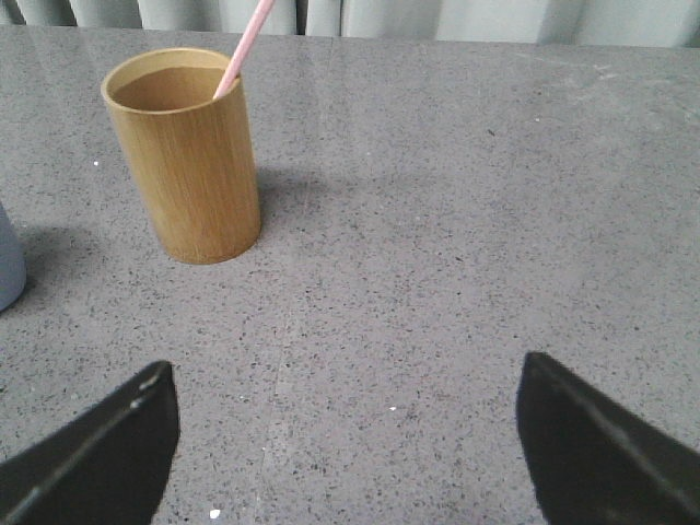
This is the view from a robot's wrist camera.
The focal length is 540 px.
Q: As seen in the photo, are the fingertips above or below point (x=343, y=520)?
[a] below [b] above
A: b
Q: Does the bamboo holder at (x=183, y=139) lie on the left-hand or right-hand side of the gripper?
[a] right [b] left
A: b
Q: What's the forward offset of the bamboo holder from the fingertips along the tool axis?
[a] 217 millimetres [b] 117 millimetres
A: a
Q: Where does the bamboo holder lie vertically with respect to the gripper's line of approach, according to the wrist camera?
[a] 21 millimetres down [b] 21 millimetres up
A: b
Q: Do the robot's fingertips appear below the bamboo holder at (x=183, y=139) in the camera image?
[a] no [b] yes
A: b
